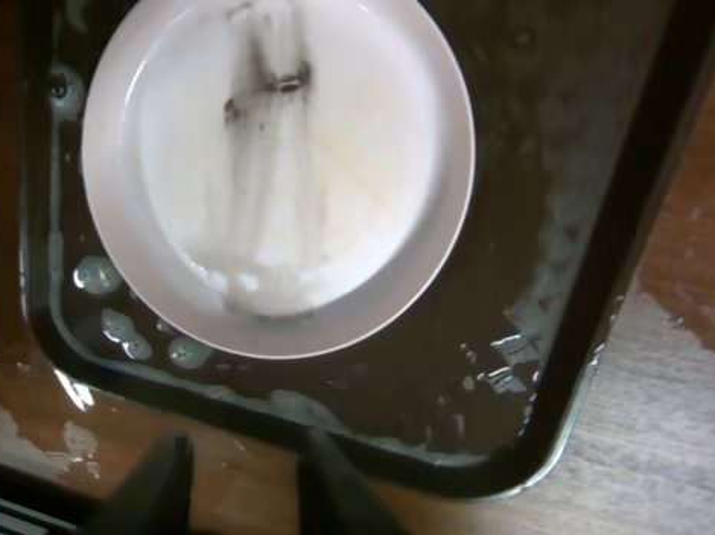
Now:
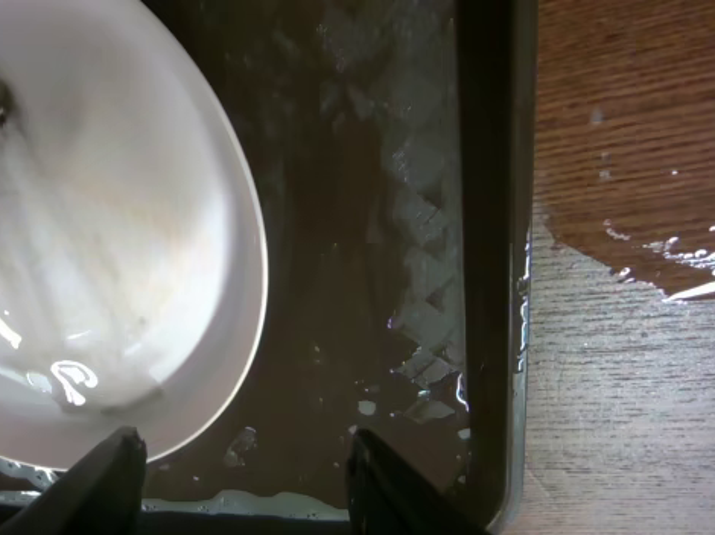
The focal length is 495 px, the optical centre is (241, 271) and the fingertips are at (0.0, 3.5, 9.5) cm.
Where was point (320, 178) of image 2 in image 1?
[499, 196]
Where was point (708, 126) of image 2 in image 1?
out of view
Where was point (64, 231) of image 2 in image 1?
[300, 178]
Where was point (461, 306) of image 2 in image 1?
[560, 314]
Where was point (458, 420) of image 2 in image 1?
[527, 397]
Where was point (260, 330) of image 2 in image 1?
[420, 293]
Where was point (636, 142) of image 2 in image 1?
out of view
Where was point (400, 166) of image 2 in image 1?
[557, 204]
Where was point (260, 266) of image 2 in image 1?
[446, 247]
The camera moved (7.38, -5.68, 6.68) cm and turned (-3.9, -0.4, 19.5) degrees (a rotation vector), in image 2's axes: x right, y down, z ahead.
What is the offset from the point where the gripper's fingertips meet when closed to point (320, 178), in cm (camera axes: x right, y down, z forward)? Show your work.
Same point in image 1: (499, 196)
Lens distortion: small
Corrected for the turn = (499, 196) rotated by (3.9, 0.4, -19.5) degrees = (462, 77)
Disparity in x = 462 - 320 = 142 px
Pixels from centre = 462 - 241 = 221 px
Depth = (focal length × move right - pixels from centre × move ahead) / disparity = (495 × 7.38 - 221 × 6.68) / 142 = (3653.1 - 1476.28) / 142 = 2176.82 / 142 = 15.3 cm
Right of the camera = (x - centre x) × depth / focal length = (320 - 241) × 15.3 / 495 = 2.4 cm
Down from the camera = (y - centre y) × depth / focal length = (178 - 271) × 15.3 / 495 = -2.9 cm
From the fingertips = (right, down, depth) - fingertips = (2.4, -2.9, 15.3) - (0.0, 3.5, 9.5) = (2.4, -6.4, 5.8) cm
Is that point where the fingertips would close? no
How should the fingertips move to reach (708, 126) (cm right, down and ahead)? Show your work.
Same point in image 1: out of view, so can't triangulate
Estimated depth ≈ 12.3 cm
Right of the camera = (x - centre x) × depth / focal length = (708 - 241) × 12.3 / 495 = 11.6 cm
Down from the camera = (y - centre y) × depth / focal length = (126 - 271) × 12.3 / 495 = -3.6 cm
From the fingertips = (right, down, depth) - fingertips = (11.6, -3.6, 12.3) - (0.0, 3.5, 9.5) = (11.6, -7.1, 2.8) cm
Is that point where the fingertips would close? no
